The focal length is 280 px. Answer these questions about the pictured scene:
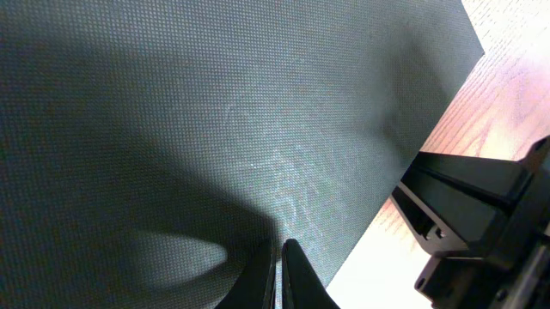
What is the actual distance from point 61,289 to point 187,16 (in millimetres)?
90

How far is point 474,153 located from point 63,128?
332 mm

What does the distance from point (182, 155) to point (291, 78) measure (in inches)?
1.93

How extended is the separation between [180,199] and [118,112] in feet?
0.106

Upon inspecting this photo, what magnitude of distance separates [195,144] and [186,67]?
0.025 m

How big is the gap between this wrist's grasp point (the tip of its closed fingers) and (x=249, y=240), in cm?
1.2

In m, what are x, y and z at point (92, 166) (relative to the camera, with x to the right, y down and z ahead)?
(-0.053, 0.003, 0.079)

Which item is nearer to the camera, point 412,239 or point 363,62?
point 363,62

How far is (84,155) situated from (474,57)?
0.627 ft

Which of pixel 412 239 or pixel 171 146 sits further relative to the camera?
pixel 412 239

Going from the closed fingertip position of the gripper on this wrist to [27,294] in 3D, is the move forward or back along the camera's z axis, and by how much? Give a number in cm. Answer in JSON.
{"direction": "back", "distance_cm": 1.9}

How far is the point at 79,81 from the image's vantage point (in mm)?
76

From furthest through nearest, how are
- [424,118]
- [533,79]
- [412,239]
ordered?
[533,79] > [412,239] > [424,118]

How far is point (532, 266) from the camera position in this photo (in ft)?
0.380

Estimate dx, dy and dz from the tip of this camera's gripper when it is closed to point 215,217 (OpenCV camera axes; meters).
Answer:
(-0.020, -0.012, 0.001)

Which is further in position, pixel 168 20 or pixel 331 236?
pixel 331 236

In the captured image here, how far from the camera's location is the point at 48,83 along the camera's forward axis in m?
0.073

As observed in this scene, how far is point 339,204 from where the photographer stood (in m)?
0.122

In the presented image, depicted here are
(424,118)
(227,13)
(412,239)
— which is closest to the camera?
(227,13)

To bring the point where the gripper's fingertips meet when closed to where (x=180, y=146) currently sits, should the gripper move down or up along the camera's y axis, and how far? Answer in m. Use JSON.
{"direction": "up", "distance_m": 0.037}

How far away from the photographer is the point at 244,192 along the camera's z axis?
0.101 m

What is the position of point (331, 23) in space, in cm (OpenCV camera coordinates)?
(2.2, -5.3, 11.2)

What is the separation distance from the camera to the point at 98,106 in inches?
3.09

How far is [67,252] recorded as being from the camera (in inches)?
3.12

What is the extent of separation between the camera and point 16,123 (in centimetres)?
7.1

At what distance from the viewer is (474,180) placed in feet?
0.430

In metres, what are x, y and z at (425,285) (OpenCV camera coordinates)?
(0.085, 0.074, 0.157)
